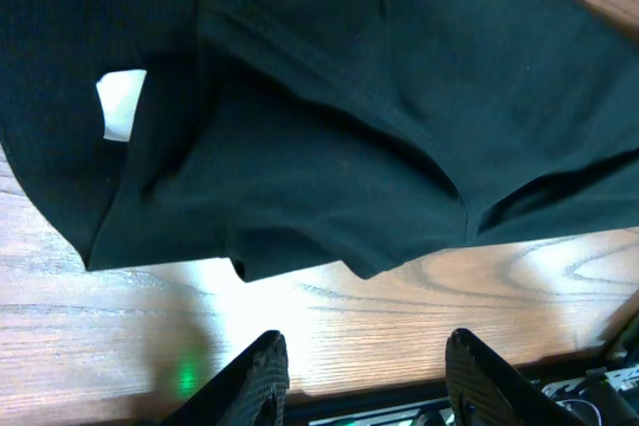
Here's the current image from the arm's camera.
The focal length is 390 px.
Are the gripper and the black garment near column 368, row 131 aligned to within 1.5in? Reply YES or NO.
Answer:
YES
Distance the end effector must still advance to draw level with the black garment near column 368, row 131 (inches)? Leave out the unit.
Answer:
4.8
